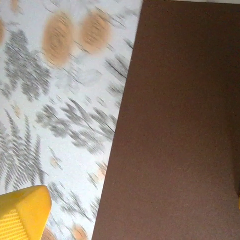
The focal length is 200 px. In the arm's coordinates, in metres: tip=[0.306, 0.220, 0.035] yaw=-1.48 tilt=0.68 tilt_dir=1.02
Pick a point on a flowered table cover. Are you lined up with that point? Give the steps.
Flowered table cover: pixel (48, 100)
Where the gripper would land if lowered vertically: (169, 178)
Offset right in the image ≈ -0.114 m
Offset up in the image ≈ 0.050 m
Image right, in the arm's axes = (cos(yaw), sin(yaw)) = (cos(-1.48), sin(-1.48)) = (0.091, -0.996)
Image up, in the arm's axes = (-sin(yaw), cos(yaw)) = (0.996, 0.091)
Move = offset right × image right + offset up × image up = -0.114 × (0.091, -0.996) + 0.050 × (0.996, 0.091) = (0.039, 0.118) m
Target = tip + move = (0.306, 0.220) + (0.039, 0.118) = (0.345, 0.338) m
Distance to move = √(0.039² + 0.118²) = 0.124 m
Lined up (within 0.02 m)? 0.124 ≥ 0.02, so no
